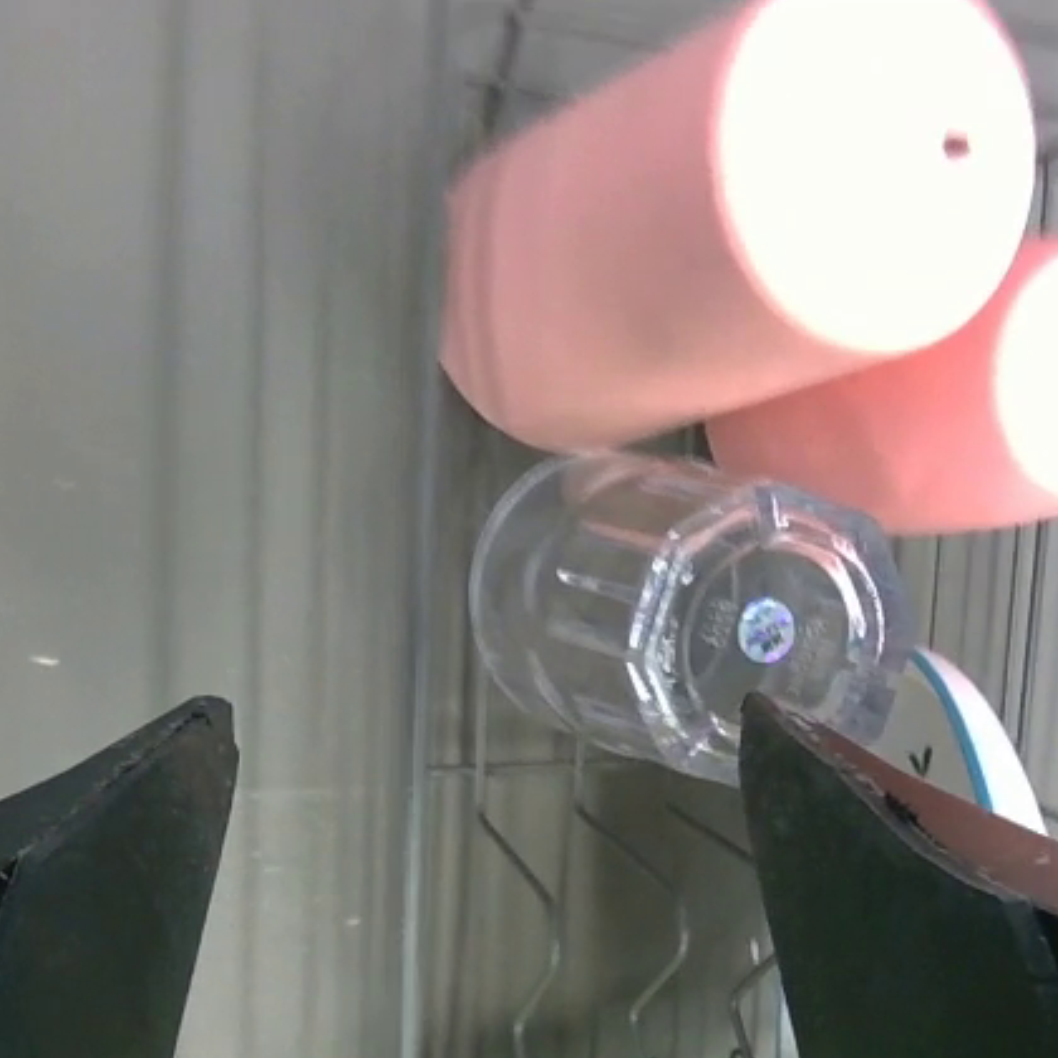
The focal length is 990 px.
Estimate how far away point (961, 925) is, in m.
0.078
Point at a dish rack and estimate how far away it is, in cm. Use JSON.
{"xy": [590, 943], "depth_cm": 32.4}
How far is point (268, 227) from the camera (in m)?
0.274
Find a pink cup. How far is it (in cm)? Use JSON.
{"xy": [779, 207], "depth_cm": 15.0}
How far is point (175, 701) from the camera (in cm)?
28.1
